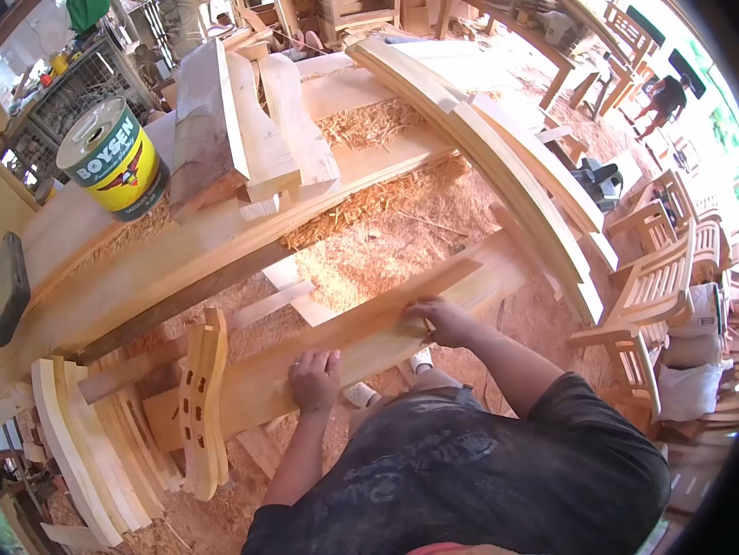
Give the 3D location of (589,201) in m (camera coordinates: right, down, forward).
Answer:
(0.673, -0.217, 0.643)

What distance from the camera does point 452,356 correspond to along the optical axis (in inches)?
57.37

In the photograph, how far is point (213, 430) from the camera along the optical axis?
0.473m

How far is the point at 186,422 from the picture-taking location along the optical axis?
44.4cm

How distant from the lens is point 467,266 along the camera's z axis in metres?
0.643

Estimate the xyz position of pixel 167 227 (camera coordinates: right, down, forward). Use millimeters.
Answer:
(-394, -97, 447)

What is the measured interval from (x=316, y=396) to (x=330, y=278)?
2.832 ft

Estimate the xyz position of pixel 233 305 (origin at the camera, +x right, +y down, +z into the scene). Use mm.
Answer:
(-697, 148, 1339)

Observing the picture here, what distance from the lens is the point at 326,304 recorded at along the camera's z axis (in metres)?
1.200

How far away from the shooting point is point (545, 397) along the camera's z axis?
0.312 meters

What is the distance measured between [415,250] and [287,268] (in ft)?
2.151

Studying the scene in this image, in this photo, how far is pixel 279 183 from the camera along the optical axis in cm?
39.3

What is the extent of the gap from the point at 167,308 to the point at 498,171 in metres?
0.798

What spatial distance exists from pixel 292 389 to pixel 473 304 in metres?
0.415

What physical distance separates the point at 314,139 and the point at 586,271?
748 millimetres

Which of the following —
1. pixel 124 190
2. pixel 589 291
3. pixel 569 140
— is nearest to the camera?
pixel 124 190

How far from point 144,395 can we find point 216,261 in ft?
1.574

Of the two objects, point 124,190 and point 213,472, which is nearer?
point 124,190

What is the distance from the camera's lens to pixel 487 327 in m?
0.466

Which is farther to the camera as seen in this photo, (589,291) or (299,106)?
(589,291)

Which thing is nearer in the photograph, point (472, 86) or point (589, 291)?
point (589, 291)

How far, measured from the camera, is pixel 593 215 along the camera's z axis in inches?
25.32

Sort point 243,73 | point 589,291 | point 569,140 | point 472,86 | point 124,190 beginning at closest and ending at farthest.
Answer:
1. point 124,190
2. point 243,73
3. point 589,291
4. point 472,86
5. point 569,140
